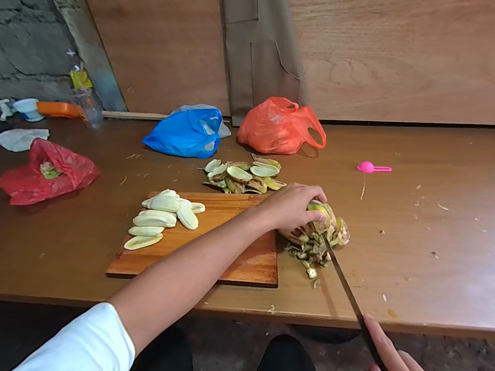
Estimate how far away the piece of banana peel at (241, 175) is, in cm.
66.5
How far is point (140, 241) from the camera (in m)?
0.51
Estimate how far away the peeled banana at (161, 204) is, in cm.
57.0
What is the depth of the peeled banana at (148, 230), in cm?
52.6
